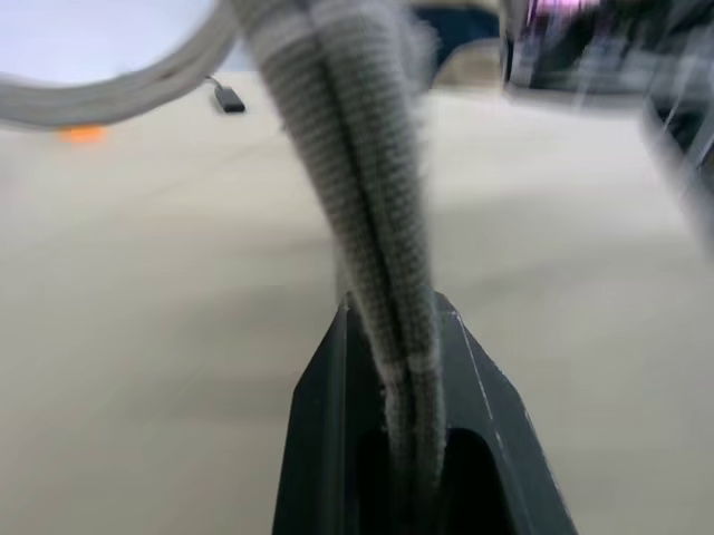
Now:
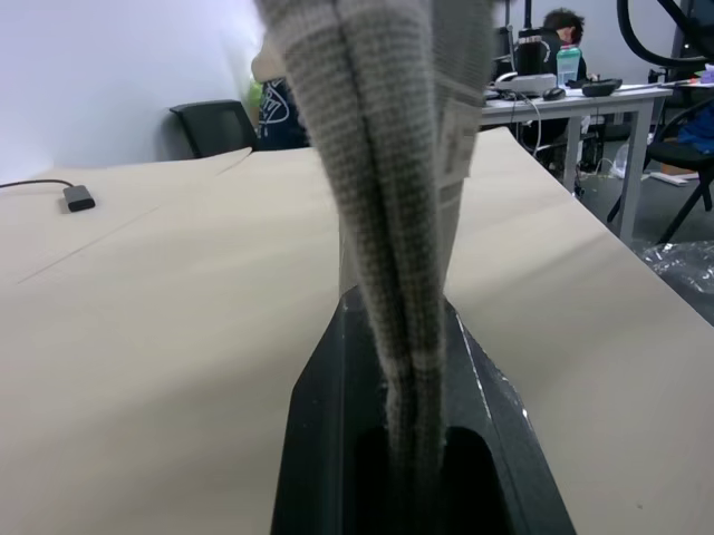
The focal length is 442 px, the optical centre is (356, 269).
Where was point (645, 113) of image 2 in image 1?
out of view
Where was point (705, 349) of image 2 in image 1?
out of view
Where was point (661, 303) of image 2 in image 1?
out of view
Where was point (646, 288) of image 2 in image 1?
out of view
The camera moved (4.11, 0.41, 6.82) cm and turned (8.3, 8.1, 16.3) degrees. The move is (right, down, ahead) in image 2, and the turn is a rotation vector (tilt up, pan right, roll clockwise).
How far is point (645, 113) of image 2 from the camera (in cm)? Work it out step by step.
Match in image 1: out of view, so can't triangulate
Depth ≈ 118.2 cm
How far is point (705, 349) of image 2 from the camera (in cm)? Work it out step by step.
Match in image 1: out of view, so can't triangulate
Depth ≈ 17.3 cm
